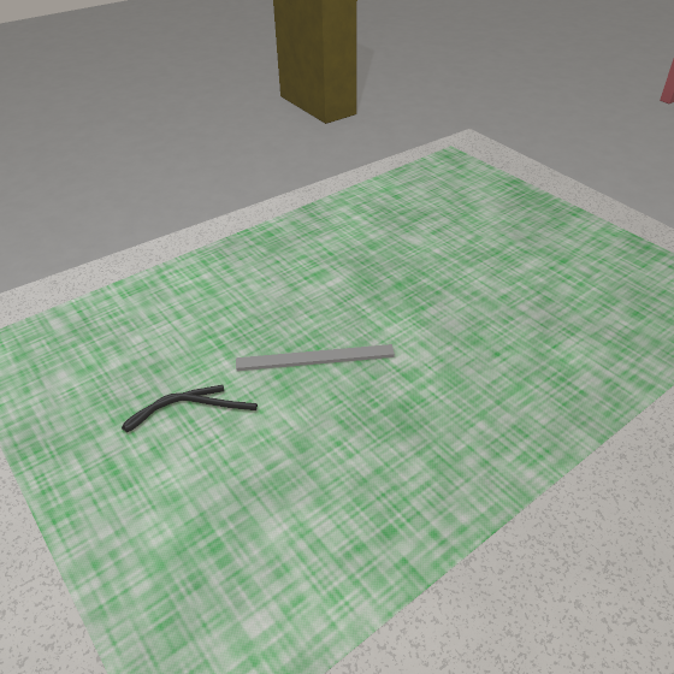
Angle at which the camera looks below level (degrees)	42
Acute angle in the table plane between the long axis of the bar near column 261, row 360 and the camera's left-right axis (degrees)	6
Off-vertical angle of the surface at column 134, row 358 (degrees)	90
